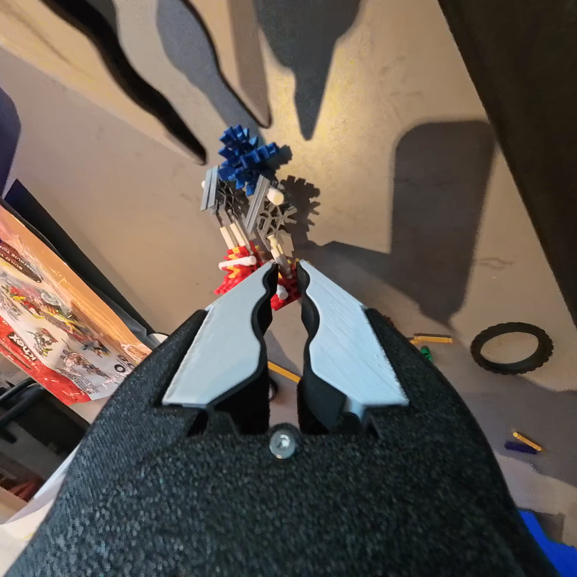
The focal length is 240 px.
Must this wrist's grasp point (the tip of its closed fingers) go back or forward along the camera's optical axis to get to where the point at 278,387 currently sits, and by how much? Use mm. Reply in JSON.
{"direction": "forward", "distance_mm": 119}

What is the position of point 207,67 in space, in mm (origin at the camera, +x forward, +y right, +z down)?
(141, -47, -129)

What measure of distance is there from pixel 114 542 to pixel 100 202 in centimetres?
24.3

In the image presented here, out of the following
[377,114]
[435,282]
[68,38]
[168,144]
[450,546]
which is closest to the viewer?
[450,546]

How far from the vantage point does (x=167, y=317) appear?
10.24 inches

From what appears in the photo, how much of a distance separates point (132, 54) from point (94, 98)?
10.3 cm

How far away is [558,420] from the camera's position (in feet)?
0.649

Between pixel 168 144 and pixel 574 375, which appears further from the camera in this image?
pixel 574 375

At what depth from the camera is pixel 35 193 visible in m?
0.221

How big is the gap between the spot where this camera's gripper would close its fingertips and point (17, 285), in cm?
34.3

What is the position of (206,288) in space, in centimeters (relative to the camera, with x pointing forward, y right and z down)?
(22.5, -7.6, 0.0)

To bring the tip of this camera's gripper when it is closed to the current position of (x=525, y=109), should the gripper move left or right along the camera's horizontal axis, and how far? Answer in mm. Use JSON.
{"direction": "right", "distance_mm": 103}

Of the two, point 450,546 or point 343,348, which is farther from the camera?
point 343,348

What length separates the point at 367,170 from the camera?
0.146 metres

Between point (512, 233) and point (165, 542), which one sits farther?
point (512, 233)

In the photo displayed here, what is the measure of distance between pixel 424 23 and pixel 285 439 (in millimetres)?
177

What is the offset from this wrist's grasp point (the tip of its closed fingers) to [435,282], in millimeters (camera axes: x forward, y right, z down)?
(18, 102, 12)

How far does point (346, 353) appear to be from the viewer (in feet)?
0.251

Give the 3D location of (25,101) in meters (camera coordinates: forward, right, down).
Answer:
(0.179, -0.195, -0.138)

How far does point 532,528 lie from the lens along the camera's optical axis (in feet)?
0.805

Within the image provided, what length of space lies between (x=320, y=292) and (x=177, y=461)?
0.074 meters

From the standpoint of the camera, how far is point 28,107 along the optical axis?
7.13 inches

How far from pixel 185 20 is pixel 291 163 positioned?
0.299ft

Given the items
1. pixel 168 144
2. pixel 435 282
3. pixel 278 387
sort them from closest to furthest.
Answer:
pixel 168 144, pixel 435 282, pixel 278 387

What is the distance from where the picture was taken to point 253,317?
91 mm

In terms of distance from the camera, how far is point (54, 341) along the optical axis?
0.329 metres

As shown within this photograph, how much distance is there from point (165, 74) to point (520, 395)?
345 millimetres
